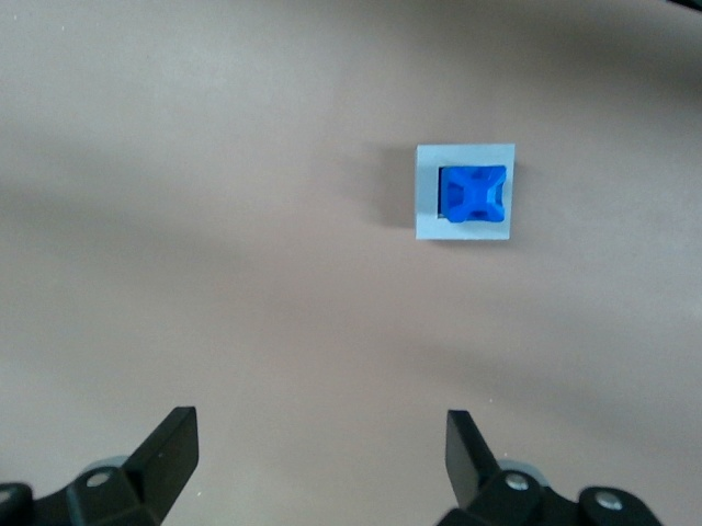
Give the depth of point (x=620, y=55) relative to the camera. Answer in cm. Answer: Measured from the camera, point (x=620, y=55) is 43.9 centimetres away.
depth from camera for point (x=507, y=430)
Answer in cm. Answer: From where the picture was taken, point (x=507, y=430) is about 53.5 centimetres away.
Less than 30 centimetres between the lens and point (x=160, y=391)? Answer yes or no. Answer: No.
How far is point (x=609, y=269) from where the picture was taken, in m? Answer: In camera coordinates, point (x=609, y=269) has a depth of 0.484 metres.
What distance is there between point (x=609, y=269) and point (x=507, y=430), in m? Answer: The direct distance between point (x=609, y=269) and point (x=507, y=430) works out to 0.235 metres.
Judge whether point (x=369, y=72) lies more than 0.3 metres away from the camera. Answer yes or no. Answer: Yes.
